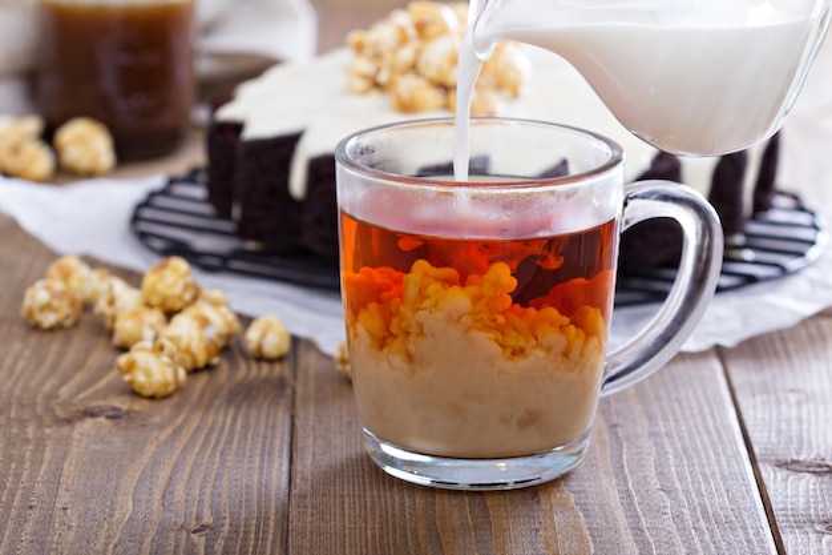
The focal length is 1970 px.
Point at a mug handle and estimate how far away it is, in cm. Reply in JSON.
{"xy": [683, 285], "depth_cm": 60.3}
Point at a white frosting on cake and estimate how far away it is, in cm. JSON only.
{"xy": [348, 115], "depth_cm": 75.4}
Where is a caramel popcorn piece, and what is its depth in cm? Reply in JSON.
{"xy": [150, 371], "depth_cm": 64.0}
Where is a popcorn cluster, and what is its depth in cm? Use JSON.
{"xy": [150, 320], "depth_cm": 68.1}
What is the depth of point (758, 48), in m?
0.55
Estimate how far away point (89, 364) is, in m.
0.67
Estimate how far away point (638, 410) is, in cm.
63.4
